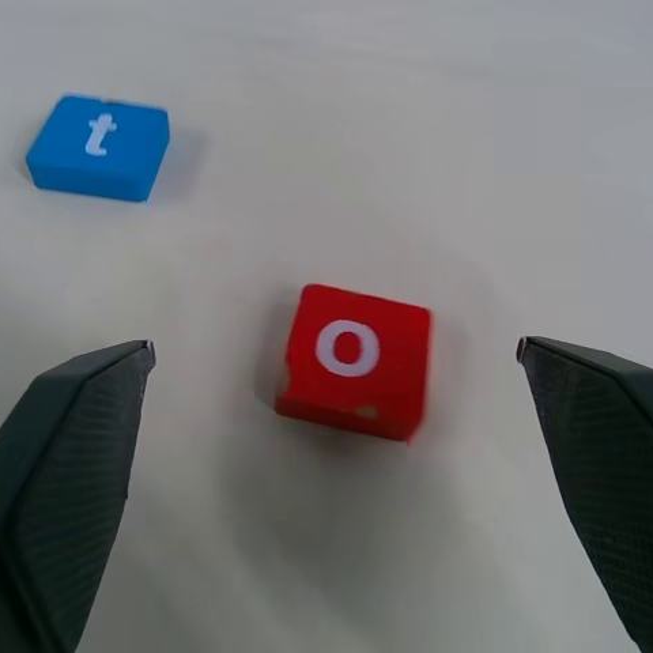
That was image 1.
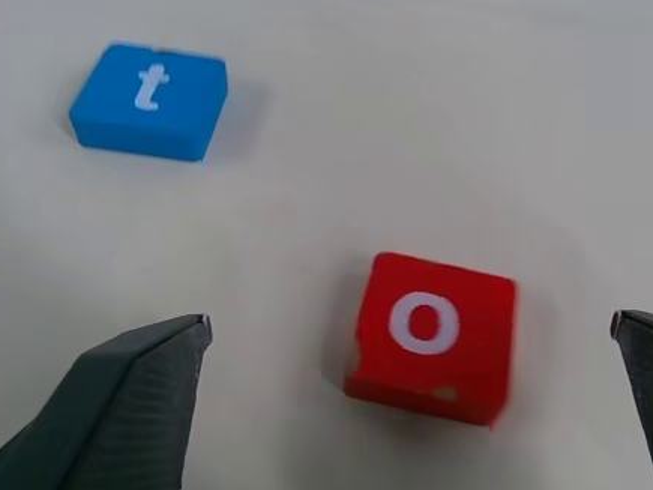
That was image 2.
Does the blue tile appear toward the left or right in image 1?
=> left
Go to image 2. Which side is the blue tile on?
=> left
